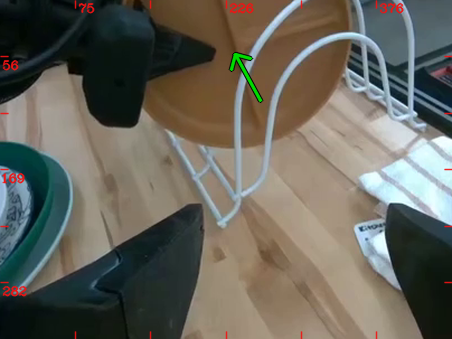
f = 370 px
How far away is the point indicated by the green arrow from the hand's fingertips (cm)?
about 22.0cm
